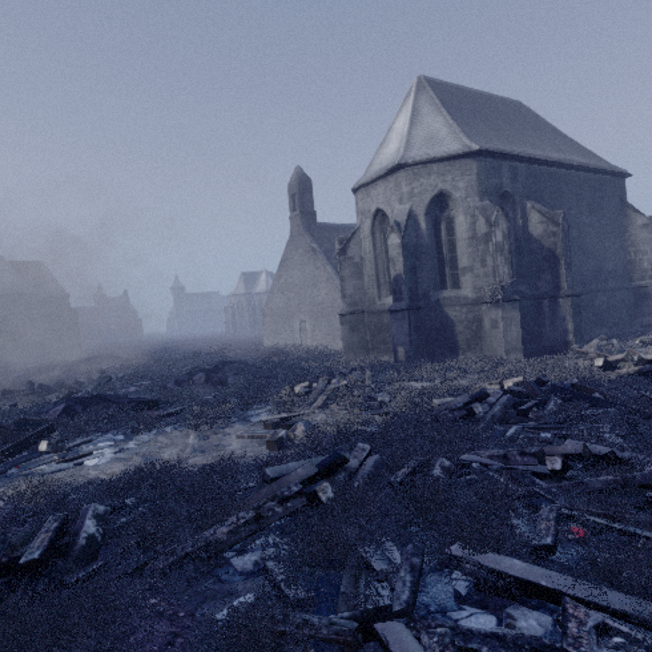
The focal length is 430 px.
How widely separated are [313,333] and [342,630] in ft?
86.3

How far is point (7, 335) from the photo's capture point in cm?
2553

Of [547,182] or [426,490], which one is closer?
[426,490]

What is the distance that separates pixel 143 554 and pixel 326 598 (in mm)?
1939

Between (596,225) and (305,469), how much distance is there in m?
19.5

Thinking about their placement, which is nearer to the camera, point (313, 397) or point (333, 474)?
point (333, 474)

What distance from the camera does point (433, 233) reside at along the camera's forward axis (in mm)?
15999

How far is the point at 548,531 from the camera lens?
161 inches

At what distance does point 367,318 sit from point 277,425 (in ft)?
31.1

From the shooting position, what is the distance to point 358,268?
59.1 ft

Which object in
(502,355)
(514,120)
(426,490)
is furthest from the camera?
(514,120)

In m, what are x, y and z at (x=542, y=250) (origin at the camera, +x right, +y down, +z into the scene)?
(8.11, -2.87, 16.34)

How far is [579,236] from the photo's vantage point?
60.3 feet

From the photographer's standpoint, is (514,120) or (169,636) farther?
(514,120)

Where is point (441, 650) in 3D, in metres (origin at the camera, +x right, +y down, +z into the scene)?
(0.72, 2.03, 2.80)

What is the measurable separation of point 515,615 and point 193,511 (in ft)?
9.45

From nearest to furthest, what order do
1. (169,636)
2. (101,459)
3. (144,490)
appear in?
(169,636), (144,490), (101,459)

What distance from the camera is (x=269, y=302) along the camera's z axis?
3479cm

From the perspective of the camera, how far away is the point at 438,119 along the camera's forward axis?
54.7ft

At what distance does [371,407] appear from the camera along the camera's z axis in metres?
10.2

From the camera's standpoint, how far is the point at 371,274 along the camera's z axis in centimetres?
1765

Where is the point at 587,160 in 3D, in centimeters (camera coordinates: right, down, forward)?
(1170, -749, 1943)

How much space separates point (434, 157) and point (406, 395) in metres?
9.51
